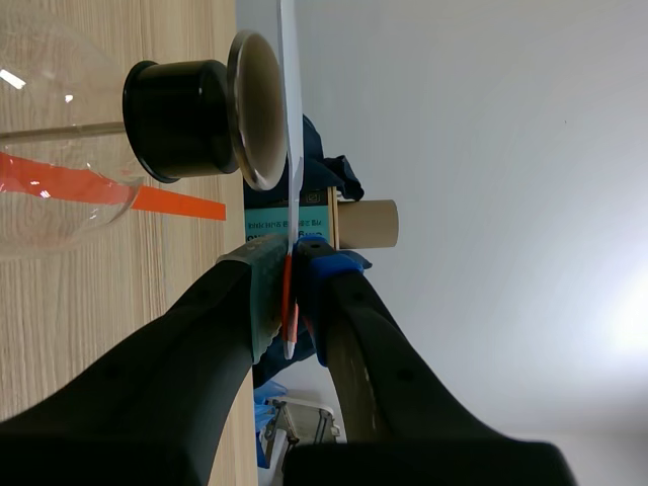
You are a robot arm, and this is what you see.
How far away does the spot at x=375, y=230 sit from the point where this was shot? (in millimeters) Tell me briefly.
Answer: About 614 mm from the camera.
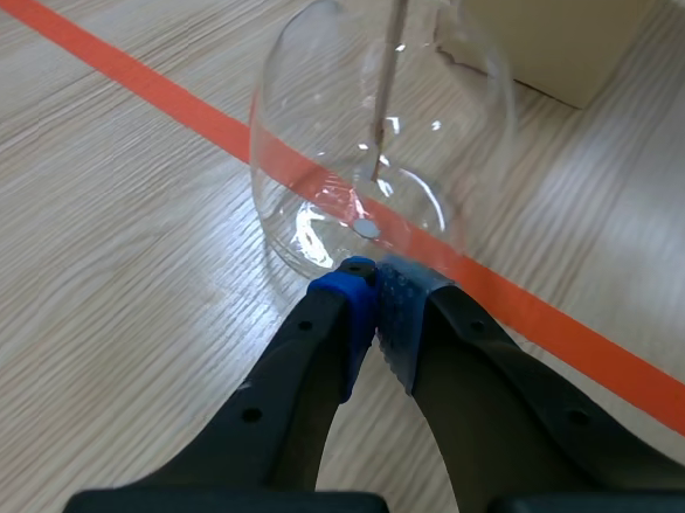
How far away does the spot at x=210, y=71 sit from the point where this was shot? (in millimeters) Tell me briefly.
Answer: About 260 mm from the camera.
